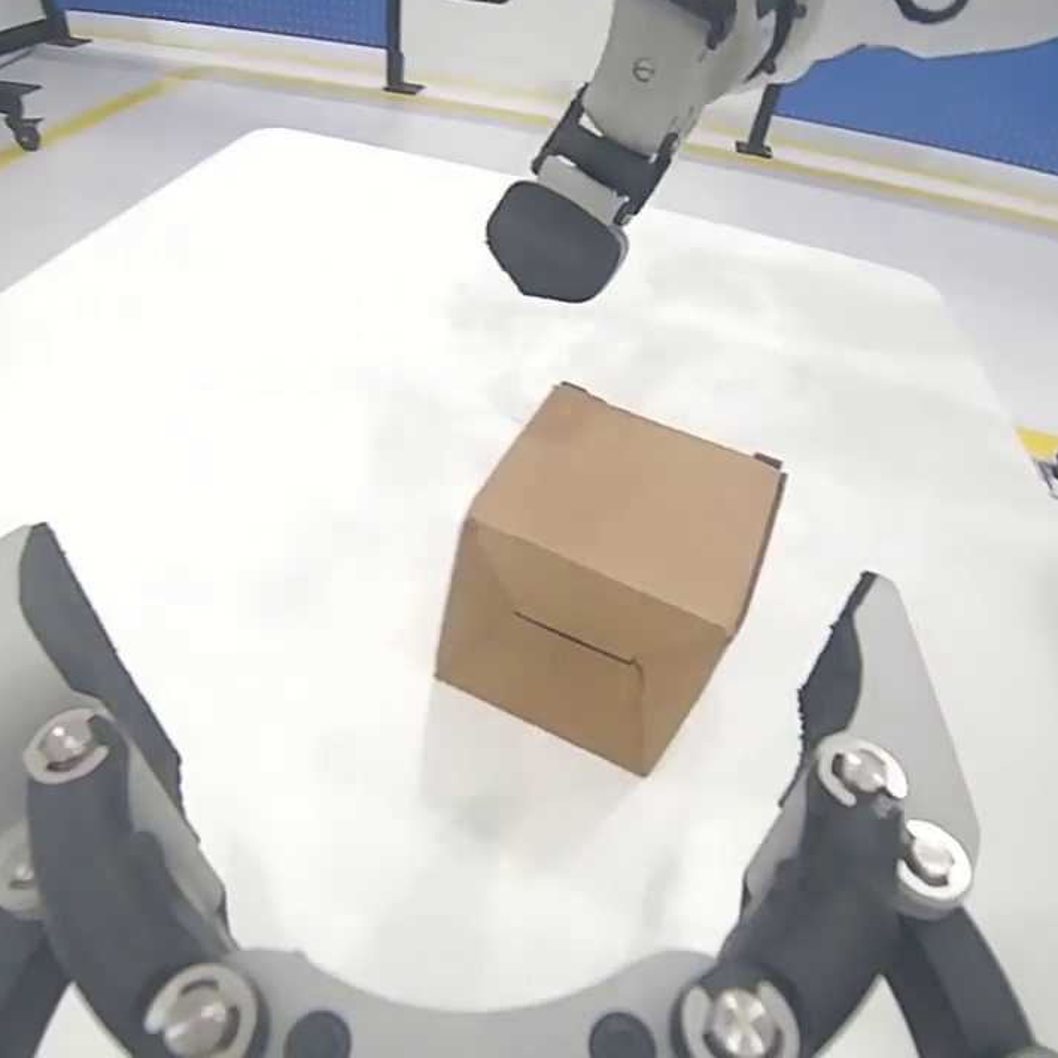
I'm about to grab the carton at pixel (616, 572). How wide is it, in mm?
Around 79 mm across.

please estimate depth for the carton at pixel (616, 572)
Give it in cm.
Close to 19.3 cm.

